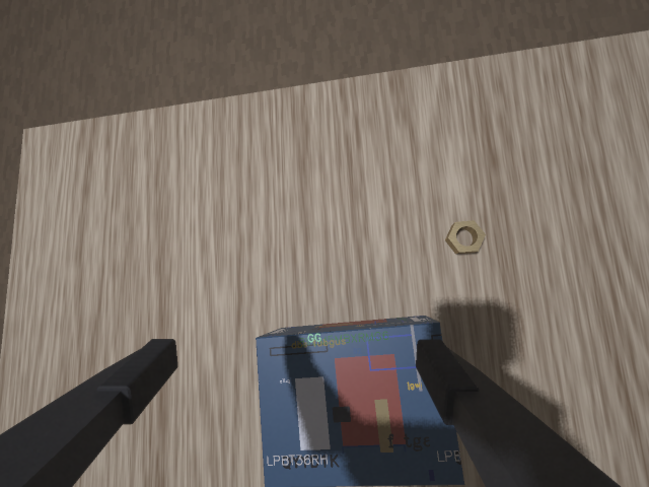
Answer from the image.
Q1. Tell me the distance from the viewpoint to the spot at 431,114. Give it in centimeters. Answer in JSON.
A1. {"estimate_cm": 29.6}

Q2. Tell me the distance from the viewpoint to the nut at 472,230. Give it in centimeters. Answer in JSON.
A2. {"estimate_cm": 26.7}

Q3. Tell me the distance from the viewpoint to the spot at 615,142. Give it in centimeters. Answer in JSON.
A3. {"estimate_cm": 26.7}

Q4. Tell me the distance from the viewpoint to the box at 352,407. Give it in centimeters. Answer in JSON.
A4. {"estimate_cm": 20.8}

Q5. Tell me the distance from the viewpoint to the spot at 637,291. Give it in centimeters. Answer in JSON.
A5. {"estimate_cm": 24.8}

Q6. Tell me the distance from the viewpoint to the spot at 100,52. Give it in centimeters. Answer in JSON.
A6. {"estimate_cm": 148.6}

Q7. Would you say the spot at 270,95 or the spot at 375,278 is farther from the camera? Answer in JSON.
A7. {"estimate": "spot at 270,95"}

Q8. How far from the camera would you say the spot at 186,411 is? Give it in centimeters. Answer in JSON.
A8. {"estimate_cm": 29.1}

